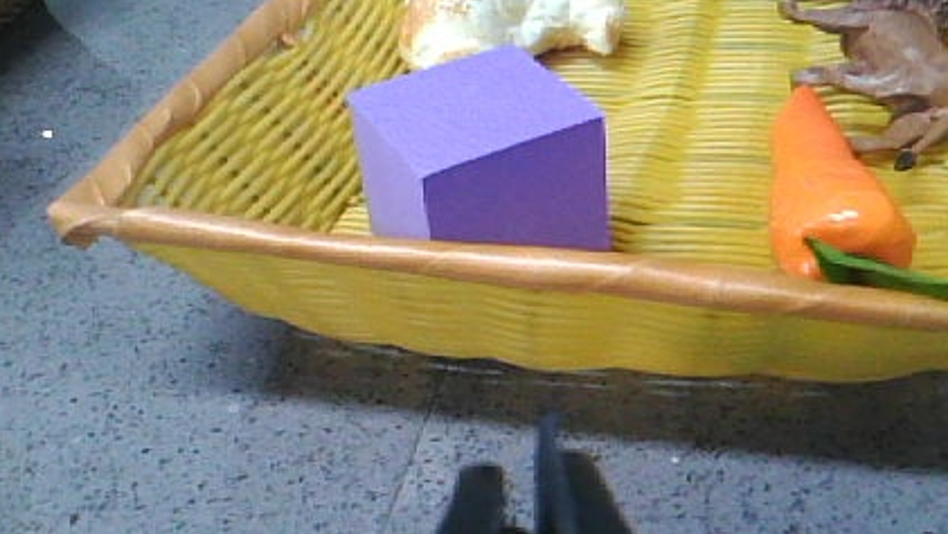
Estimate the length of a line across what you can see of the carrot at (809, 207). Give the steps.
Actual size ~ 3.6 cm
Edges: (770, 236), (865, 167)
Apparent size = sqrt((865 - 770)**2 + (236 - 167)**2) = 117 px
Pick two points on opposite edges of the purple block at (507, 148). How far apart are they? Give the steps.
Actual size ~ 7.8 cm
Edges: (356, 148), (604, 148)
Apparent size = 604 - 356 = 248 px
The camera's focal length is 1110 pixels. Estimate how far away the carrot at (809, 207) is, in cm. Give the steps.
Depth = focal length * actual size / apparent size = 1110 * 3.6 / 117 = 34.2 cm
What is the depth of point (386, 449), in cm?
32.8
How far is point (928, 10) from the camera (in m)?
0.440
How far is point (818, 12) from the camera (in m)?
0.448
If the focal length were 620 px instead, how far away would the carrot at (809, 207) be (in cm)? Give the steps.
Depth = focal length * actual size / apparent size = 620 * 3.6 / 117 = 19.1 cm
